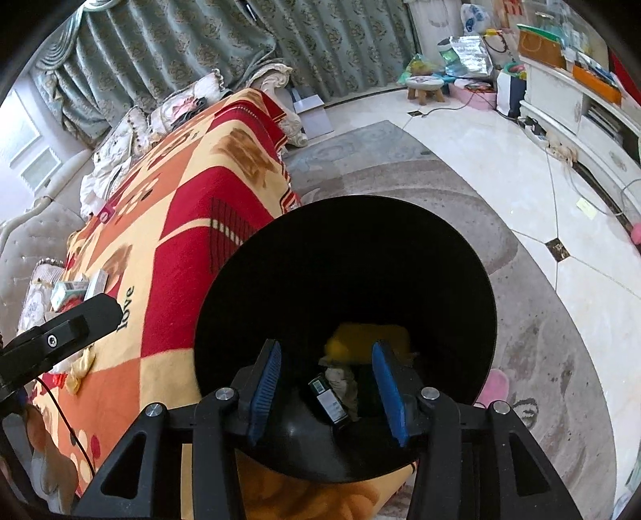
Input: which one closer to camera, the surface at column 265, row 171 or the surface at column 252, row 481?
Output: The surface at column 252, row 481
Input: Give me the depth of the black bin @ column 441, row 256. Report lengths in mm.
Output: 165 millimeters
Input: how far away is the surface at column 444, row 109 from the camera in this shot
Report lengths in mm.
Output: 1109 millimeters
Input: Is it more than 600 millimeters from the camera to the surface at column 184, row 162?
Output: No
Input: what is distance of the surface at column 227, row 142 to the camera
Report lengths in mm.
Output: 369 millimeters
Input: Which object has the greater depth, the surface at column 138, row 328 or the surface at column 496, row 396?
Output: The surface at column 496, row 396
